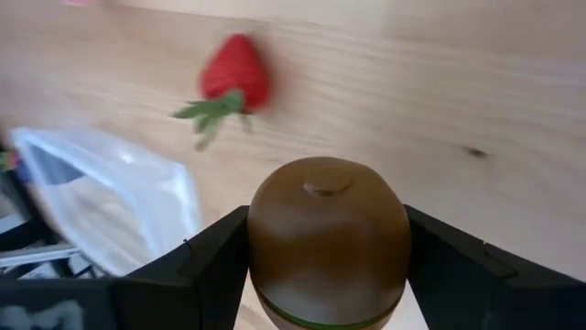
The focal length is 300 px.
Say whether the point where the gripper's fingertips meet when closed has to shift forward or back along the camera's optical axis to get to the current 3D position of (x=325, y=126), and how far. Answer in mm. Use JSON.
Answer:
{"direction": "forward", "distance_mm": 32}

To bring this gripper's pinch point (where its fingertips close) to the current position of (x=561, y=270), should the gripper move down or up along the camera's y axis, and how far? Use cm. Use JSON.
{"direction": "down", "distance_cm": 2.1}

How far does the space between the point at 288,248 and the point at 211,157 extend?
0.136m

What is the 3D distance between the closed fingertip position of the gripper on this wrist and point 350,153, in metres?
0.042

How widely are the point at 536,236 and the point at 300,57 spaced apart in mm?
117

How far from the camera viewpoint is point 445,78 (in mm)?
104

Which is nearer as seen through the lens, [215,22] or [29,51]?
[215,22]

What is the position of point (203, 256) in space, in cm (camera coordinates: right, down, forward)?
(-2.0, 2.0, 6.7)

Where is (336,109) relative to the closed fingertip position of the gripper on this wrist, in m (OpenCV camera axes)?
(0.008, -0.044, 0.024)

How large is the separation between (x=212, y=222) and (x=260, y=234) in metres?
0.165

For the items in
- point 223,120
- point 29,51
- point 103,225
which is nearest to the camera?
point 223,120

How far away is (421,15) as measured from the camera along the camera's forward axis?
0.099m

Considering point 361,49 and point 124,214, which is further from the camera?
point 124,214

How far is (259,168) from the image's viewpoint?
179 mm

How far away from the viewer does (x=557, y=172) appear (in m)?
0.098

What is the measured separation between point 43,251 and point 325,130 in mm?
644

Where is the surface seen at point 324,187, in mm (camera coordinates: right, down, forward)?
(9, 6, 86)

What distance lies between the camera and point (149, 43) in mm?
186

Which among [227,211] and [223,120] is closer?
[223,120]

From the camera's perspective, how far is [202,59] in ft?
0.546

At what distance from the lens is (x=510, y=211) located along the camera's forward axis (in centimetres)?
11.1

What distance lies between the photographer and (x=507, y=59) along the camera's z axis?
92 millimetres

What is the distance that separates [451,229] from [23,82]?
1.521 feet

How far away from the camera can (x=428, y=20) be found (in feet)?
0.325

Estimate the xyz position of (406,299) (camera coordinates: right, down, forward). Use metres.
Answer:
(0.062, 0.073, 0.162)

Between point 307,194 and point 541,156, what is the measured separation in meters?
0.081

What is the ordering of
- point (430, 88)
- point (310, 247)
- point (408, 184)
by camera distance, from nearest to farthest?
point (310, 247), point (430, 88), point (408, 184)
